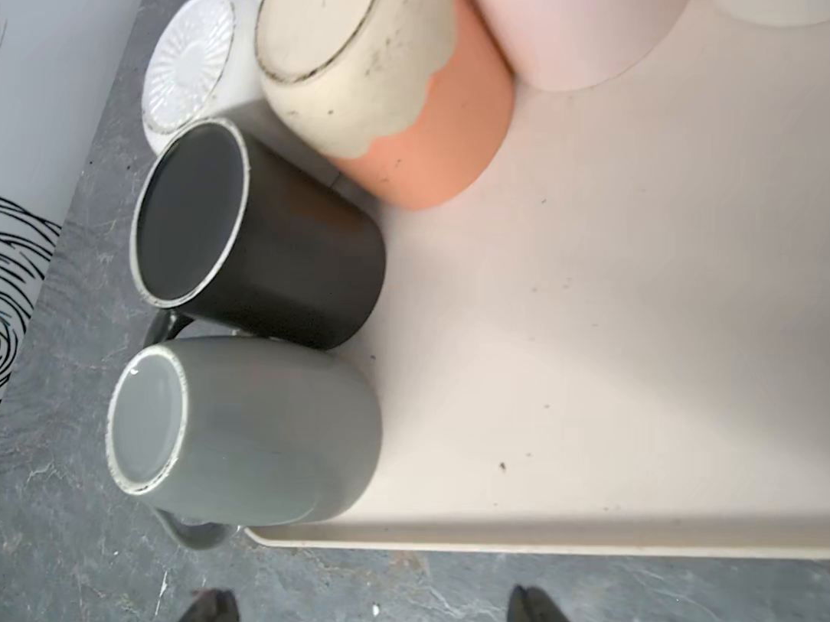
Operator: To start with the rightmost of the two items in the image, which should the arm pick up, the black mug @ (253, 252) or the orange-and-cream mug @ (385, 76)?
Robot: the orange-and-cream mug
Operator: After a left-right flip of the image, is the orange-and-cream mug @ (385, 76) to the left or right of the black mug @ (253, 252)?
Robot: left
